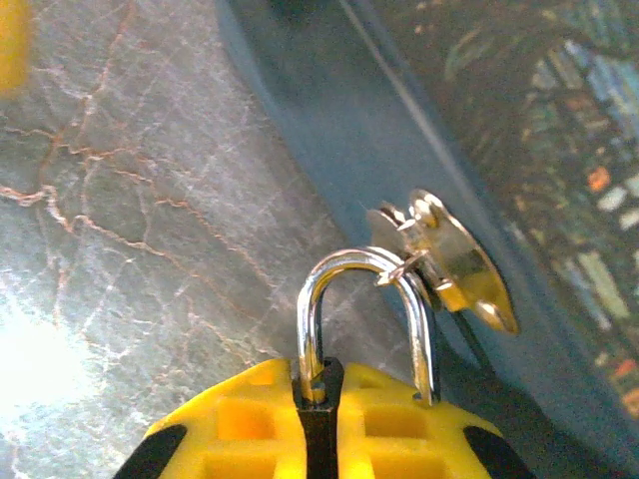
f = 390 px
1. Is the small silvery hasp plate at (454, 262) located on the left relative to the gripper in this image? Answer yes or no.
No
